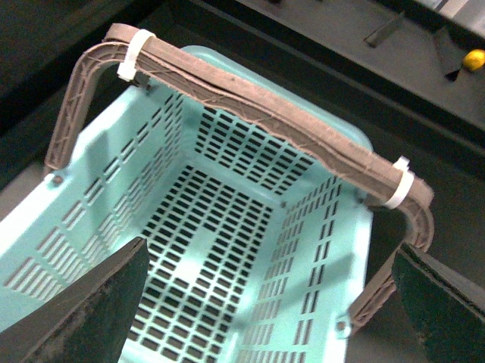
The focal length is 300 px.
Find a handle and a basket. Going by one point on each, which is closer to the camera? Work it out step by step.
Handle: at (206, 83), depth ≈ 17.2 cm
Basket: at (256, 234), depth ≈ 48.8 cm
Comparison: 17.2 < 48.8
Closer to the camera: handle
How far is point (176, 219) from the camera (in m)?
0.460
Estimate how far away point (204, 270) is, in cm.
43.5
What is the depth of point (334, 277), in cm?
28.1
